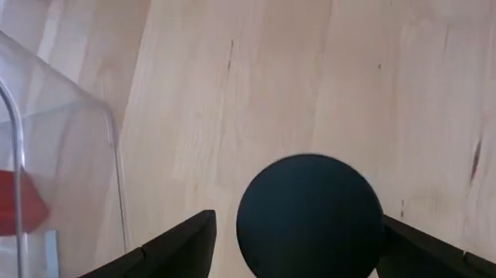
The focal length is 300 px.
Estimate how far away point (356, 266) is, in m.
0.09
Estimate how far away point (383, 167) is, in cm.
18.9
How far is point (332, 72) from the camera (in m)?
0.20
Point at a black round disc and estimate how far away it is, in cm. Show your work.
Location: (310, 230)
Edges: (236, 227), (383, 227)
Span in pixels = 383 - 236 = 147 px
Real span: about 4.5 cm
Distance = focal length * real span / span in pixels = 300 * 4.5 / 147 = 9.2 cm
